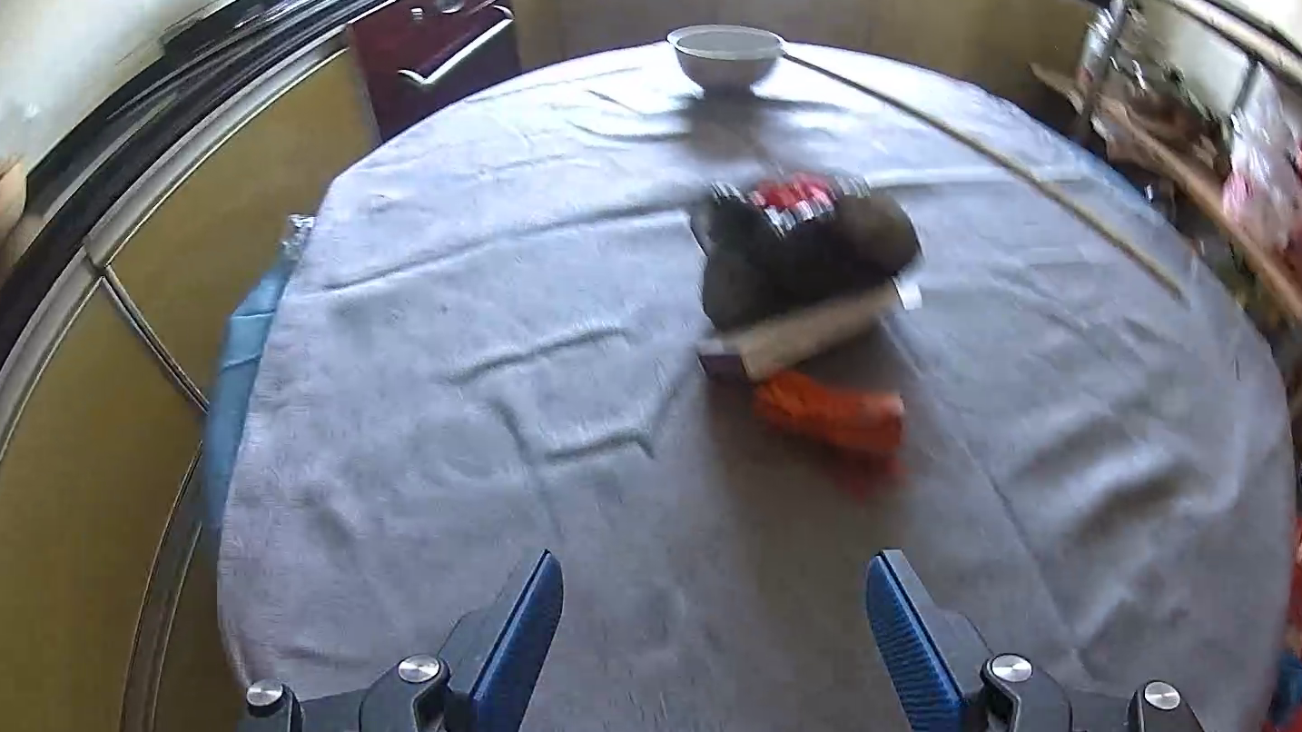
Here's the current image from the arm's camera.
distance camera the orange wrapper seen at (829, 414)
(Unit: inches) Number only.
9.4
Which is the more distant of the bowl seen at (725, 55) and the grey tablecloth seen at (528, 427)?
bowl
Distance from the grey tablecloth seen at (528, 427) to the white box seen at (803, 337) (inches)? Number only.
5.4
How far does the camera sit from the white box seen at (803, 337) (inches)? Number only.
9.9
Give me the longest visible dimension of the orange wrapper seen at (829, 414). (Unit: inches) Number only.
2.7
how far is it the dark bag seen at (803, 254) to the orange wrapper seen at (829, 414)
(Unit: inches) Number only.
2.9
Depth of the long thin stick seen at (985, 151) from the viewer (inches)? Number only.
18.1
